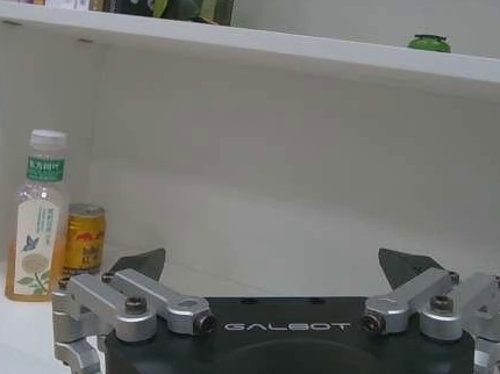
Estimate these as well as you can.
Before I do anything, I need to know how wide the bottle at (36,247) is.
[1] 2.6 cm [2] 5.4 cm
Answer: 2
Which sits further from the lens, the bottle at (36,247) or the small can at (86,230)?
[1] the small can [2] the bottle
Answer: 1
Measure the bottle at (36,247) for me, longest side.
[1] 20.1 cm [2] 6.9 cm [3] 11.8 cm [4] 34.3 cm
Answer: 1
